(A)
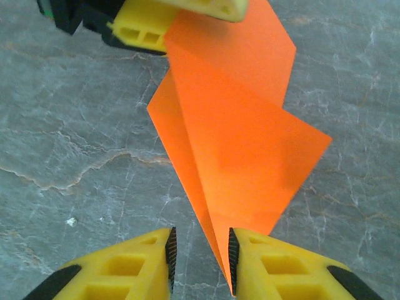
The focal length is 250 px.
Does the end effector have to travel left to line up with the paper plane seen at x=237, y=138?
No.
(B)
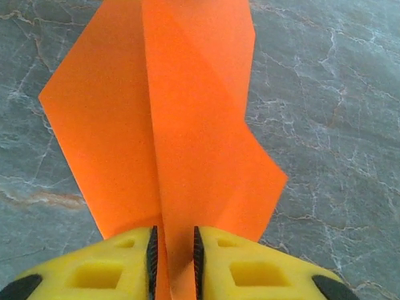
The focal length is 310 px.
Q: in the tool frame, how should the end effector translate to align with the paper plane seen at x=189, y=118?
0.4 centimeters to the right / 3.1 centimeters up.
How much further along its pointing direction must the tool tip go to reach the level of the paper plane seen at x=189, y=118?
2.1 centimeters.
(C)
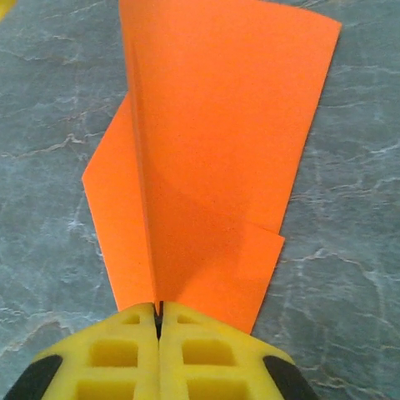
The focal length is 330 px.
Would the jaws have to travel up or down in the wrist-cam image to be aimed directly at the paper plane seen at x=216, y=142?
Up.
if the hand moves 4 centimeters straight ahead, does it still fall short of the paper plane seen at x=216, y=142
Yes.
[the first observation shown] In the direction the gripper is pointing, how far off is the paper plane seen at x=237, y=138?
3.9 centimeters.
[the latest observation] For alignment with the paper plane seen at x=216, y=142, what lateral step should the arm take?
2.3 centimeters to the right.
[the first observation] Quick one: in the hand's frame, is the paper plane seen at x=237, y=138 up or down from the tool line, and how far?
2.6 centimeters up.
